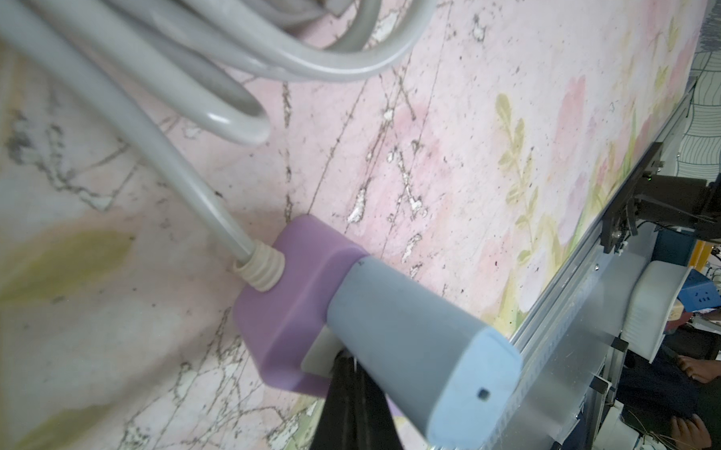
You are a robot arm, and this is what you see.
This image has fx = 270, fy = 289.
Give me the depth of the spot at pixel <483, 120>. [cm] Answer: 15.9 cm or so.
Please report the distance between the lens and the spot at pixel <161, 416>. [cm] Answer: Somewhere near 9.3 cm.
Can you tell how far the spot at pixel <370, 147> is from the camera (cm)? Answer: The camera is 11.7 cm from the spot at pixel <370, 147>.
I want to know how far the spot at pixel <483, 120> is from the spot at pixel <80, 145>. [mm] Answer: ~175 mm
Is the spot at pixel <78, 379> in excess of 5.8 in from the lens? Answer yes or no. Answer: No.
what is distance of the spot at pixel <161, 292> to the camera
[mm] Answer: Around 83 mm.
